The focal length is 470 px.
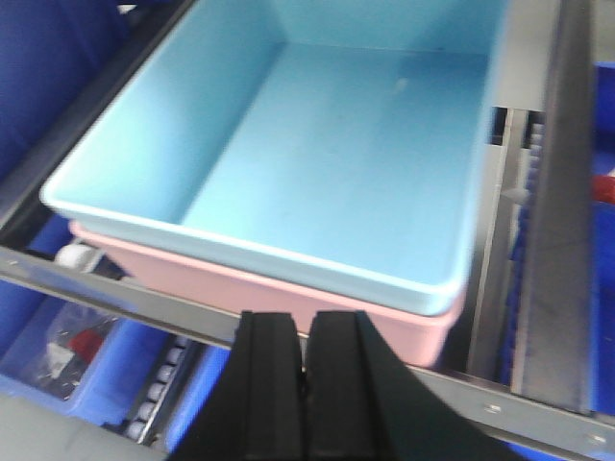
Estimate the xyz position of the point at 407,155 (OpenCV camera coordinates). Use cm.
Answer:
(8.9, -5.2, 42.0)

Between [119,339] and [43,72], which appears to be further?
[119,339]

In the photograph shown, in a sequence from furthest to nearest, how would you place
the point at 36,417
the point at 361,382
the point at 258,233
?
1. the point at 36,417
2. the point at 258,233
3. the point at 361,382

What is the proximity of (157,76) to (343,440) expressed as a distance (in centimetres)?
33.8

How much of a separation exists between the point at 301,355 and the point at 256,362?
0.035 ft

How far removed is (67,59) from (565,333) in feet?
1.712

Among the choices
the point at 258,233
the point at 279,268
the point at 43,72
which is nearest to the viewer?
the point at 279,268

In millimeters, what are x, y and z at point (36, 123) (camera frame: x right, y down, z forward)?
(-283, -95, 502)

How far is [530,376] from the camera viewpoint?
29.6cm

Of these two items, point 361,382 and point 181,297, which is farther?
point 181,297

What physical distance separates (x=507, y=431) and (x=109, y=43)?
546 millimetres

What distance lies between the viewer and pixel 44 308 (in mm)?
973

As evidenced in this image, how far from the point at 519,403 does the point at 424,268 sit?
0.368 ft

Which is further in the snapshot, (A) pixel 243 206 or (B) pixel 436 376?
(A) pixel 243 206

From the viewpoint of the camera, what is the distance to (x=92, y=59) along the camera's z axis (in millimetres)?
531

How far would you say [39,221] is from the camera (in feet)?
1.461

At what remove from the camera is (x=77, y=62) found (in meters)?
0.517

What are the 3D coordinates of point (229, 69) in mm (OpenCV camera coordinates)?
(-69, -129, 423)

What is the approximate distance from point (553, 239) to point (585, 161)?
83 mm

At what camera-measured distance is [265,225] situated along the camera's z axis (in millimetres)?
391

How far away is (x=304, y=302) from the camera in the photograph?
0.298m

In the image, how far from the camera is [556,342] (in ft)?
0.972

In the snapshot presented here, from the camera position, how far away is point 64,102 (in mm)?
520
